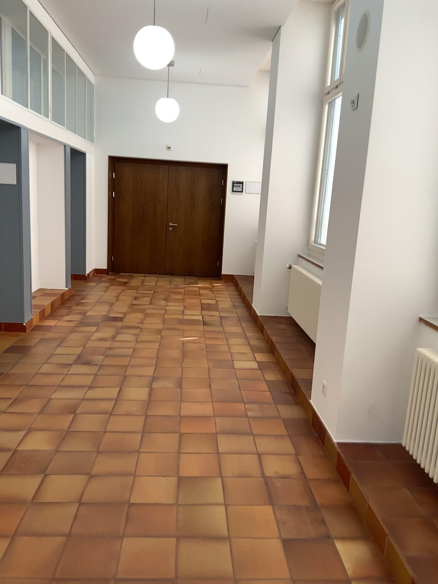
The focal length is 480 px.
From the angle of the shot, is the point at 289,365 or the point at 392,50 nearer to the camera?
the point at 392,50

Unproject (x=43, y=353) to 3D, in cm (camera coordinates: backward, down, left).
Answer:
(-456, 64, 165)

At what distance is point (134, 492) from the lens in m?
2.57

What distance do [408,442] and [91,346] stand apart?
123 inches

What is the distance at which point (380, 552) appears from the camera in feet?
7.31

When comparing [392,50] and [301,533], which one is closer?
[301,533]

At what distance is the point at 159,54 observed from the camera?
14.6 feet

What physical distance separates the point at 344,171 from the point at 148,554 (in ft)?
7.82

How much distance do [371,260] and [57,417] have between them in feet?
7.71

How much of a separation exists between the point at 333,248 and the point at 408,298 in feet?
1.95

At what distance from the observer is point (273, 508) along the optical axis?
251 cm

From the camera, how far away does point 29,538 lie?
2.20 metres

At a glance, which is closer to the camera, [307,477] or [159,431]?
[307,477]

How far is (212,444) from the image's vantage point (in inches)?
122

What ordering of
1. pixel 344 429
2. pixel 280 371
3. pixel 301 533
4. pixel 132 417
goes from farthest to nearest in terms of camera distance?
1. pixel 280 371
2. pixel 132 417
3. pixel 344 429
4. pixel 301 533

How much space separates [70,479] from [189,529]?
0.76 meters

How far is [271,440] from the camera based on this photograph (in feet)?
10.6

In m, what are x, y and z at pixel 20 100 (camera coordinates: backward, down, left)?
(-4.74, -1.82, 1.94)

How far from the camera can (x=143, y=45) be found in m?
4.38

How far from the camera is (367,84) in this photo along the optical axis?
8.83 feet

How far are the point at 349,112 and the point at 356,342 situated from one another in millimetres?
1390

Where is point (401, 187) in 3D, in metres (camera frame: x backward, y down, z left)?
(-2.81, -0.57, -1.07)

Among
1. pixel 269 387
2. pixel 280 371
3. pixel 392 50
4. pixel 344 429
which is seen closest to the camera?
pixel 392 50
